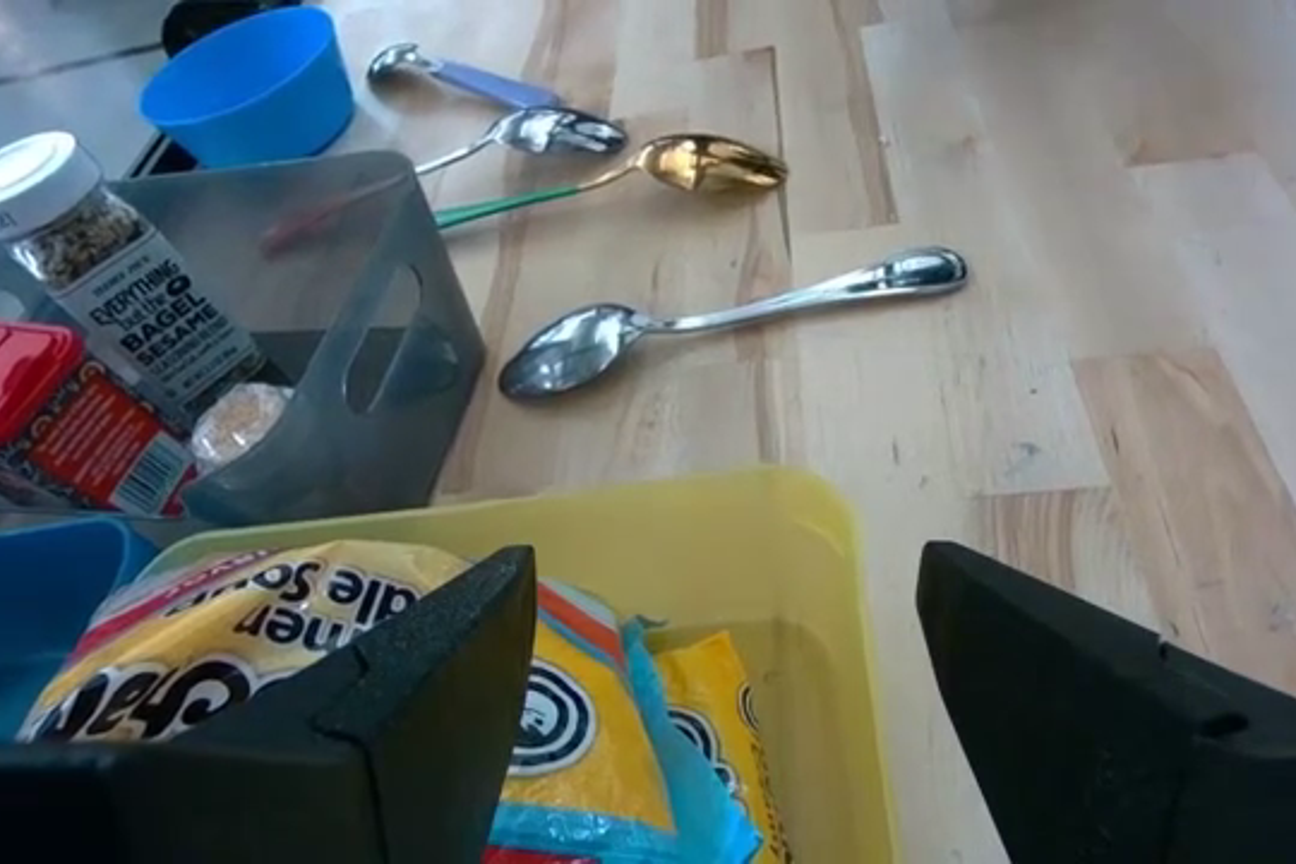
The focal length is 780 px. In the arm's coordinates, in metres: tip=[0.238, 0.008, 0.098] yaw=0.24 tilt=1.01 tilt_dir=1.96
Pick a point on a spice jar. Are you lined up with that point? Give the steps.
Spice jar: at (37, 202)
Where the gripper would land if lowered straight down: (801, 770)
Offset right in the picture ≈ -0.210 m
Offset up in the picture ≈ 0.149 m
Picture right, in the arm's axes = (cos(yaw), sin(yaw)) = (cos(0.24), sin(0.24)) = (0.971, 0.238)
Picture up, in the arm's axes = (-sin(yaw), cos(yaw)) = (-0.238, 0.971)
Move = offset right × picture right + offset up × picture up = -0.210 × (0.971, 0.238) + 0.149 × (-0.238, 0.971) = (-0.239, 0.095) m
Goal = tip + move = (0.238, 0.008) + (-0.239, 0.095) = (-0.001, 0.103) m
Distance to move = √((-0.239)² + 0.095²) = 0.257 m
Lined up (within 0.02 m)? 0.257 ≥ 0.02, so no
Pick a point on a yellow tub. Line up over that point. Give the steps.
Yellow tub: at (718, 550)
Where the gripper would land if lowered straight down: (801, 770)
Offset right in the picture ≈ -0.014 m
Offset up in the picture ≈ 0.046 m
Picture right, in the arm's axes = (cos(yaw), sin(yaw)) = (cos(0.24), sin(0.24)) = (0.971, 0.238)
Picture up, in the arm's axes = (-sin(yaw), cos(yaw)) = (-0.238, 0.971)
Move = offset right × picture right + offset up × picture up = -0.014 × (0.971, 0.238) + 0.046 × (-0.238, 0.971) = (-0.025, 0.041) m
Goal = tip + move = (0.238, 0.008) + (-0.025, 0.041) = (0.213, 0.049) m
Distance to move = √((-0.025)² + 0.041²) = 0.048 m
Already lined up (within 0.02 m)? 0.048 ≥ 0.02, so no
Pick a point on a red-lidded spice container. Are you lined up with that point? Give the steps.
Red-lidded spice container: at (6, 399)
Where the gripper would land if lowered straight down: (801, 770)
Offset right in the picture ≈ -0.218 m
Offset up in the picture ≈ 0.094 m
Picture right, in the arm's axes = (cos(yaw), sin(yaw)) = (cos(0.24), sin(0.24)) = (0.971, 0.238)
Picture up, in the arm's axes = (-sin(yaw), cos(yaw)) = (-0.238, 0.971)
Move = offset right × picture right + offset up × picture up = -0.218 × (0.971, 0.238) + 0.094 × (-0.238, 0.971) = (-0.234, 0.039) m
Goal = tip + move = (0.238, 0.008) + (-0.234, 0.039) = (0.004, 0.047) m
Distance to move = √((-0.234)² + 0.039²) = 0.237 m
Lined up (within 0.02 m)? 0.237 ≥ 0.02, so no
